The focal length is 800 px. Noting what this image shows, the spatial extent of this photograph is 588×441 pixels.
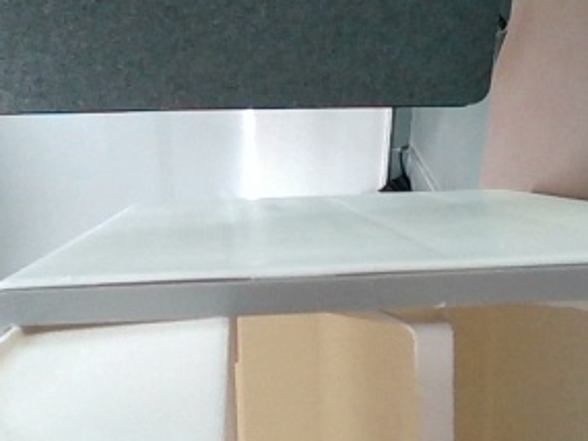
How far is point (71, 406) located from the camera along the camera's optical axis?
6.49 inches

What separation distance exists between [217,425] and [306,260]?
106mm

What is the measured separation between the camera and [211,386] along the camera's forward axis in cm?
17.2

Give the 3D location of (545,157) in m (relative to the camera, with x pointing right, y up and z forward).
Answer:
(0.173, 0.043, 0.559)

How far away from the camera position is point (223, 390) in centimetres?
16.9

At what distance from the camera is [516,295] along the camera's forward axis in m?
0.236

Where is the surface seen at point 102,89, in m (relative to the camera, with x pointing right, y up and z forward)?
(-0.638, 0.433, 2.650)

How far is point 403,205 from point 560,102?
6.51 inches

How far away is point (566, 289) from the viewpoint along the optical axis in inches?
9.35

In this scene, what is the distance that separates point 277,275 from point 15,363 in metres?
0.076

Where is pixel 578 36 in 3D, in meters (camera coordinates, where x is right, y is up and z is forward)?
(0.176, 0.114, 0.505)

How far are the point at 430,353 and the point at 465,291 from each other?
0.022 meters

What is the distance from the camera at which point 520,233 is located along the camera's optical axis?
0.984ft

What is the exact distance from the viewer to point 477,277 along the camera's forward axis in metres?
0.233

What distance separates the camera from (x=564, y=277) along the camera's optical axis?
236mm

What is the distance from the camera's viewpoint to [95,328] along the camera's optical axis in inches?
9.02
